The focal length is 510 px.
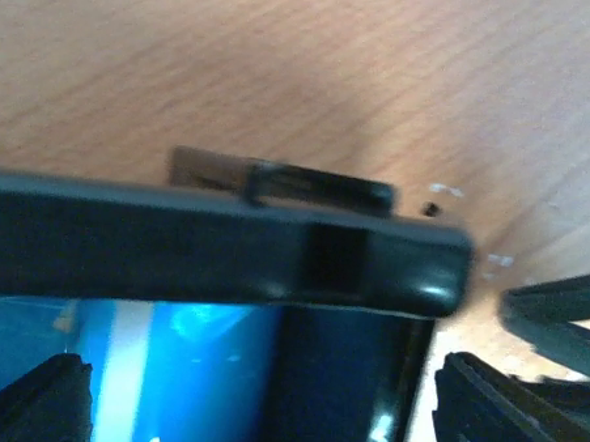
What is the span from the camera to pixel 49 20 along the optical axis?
0.103 meters

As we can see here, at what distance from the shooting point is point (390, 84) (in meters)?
0.137

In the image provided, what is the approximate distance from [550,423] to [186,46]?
0.324ft

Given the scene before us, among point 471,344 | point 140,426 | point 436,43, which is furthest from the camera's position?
point 471,344

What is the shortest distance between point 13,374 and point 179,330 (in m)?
0.036

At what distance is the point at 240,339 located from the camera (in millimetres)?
129

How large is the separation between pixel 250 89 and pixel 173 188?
83mm

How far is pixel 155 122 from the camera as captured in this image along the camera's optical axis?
4.54 inches

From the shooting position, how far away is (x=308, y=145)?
13.1 centimetres

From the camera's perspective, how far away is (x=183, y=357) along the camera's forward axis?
121 mm

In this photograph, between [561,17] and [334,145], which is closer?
[334,145]

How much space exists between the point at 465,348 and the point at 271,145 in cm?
9.1

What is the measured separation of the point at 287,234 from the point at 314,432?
0.087m

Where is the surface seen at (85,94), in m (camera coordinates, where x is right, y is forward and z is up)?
(-0.046, 0.108, 0.028)

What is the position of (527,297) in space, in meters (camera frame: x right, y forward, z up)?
(0.068, 0.156, -0.022)

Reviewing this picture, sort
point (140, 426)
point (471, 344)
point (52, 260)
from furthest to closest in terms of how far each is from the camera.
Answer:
1. point (471, 344)
2. point (140, 426)
3. point (52, 260)

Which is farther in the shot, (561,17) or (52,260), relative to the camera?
(561,17)

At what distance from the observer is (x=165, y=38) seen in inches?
4.43

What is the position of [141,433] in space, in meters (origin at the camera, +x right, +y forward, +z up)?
(-0.036, 0.118, -0.049)

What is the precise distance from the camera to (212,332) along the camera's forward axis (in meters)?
0.124

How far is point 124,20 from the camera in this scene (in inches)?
4.27

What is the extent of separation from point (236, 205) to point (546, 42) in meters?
0.144

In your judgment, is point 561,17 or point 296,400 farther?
point 561,17
